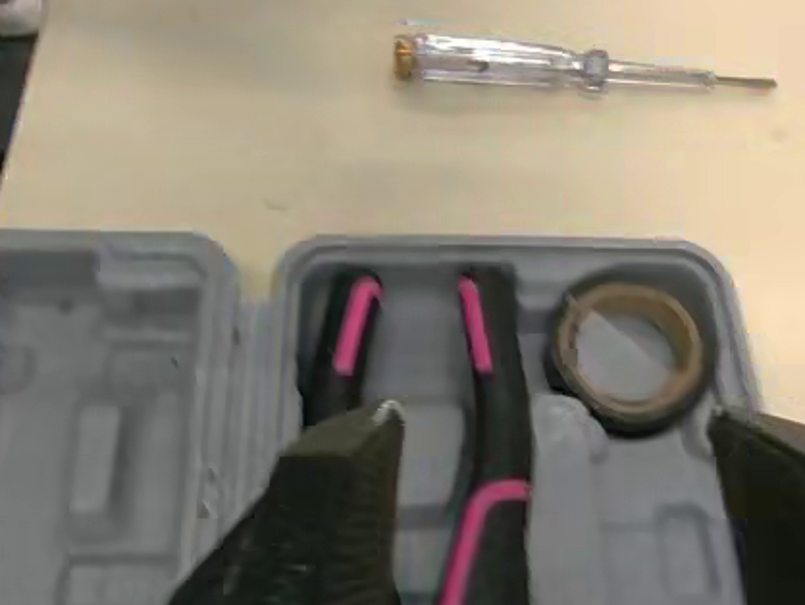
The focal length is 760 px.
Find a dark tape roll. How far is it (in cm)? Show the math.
Pixel: (605, 295)
Opposite edges: (563, 302), (695, 406)
Size in pixels = √((695 − 563)² + (406 − 302)²) = 168 px
Real size ≈ 4.3 cm
Depth = focal length × real size / size in pixels = 760 × 4.3 / 168 = 19.5 cm
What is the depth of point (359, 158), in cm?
22.7
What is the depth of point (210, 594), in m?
0.06
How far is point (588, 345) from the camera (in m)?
0.20
